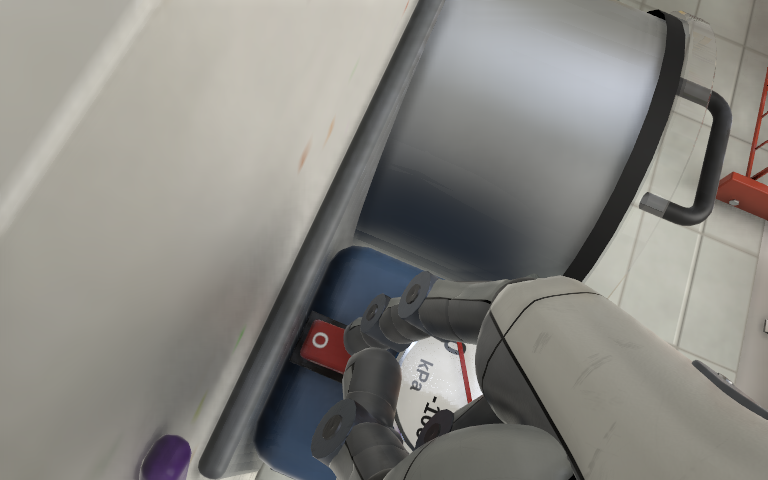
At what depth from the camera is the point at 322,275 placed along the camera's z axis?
10.91 inches

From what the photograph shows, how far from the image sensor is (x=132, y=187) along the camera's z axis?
0.254ft

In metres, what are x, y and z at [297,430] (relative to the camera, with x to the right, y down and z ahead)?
(-0.033, 0.072, 0.243)

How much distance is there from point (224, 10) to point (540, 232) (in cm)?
26.8

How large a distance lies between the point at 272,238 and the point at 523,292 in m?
0.08

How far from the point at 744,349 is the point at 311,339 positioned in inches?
26.10

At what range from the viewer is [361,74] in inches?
8.62

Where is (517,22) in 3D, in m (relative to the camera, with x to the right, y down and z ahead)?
(0.067, -0.109, 0.320)

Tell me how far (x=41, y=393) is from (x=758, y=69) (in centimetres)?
99.7

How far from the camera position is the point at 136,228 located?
0.08 m

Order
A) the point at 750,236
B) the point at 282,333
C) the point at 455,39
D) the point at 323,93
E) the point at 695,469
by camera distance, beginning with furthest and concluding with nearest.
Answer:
the point at 750,236 > the point at 455,39 > the point at 282,333 > the point at 323,93 > the point at 695,469

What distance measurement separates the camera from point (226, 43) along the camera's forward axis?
0.288 feet

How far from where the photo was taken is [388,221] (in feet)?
1.16

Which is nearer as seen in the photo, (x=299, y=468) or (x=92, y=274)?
(x=92, y=274)

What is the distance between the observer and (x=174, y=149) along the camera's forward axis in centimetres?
8.5

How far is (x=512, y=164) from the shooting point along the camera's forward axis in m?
0.32

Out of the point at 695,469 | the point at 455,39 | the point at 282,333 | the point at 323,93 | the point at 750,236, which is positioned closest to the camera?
the point at 695,469

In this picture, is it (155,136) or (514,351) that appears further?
(514,351)

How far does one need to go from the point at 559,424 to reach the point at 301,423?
0.530 feet

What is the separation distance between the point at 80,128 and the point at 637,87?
1.004 ft

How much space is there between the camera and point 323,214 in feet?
0.82

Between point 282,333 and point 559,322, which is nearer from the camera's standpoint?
point 559,322

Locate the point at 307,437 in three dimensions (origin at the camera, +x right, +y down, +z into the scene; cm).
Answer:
(-2.9, 7.5, 24.2)
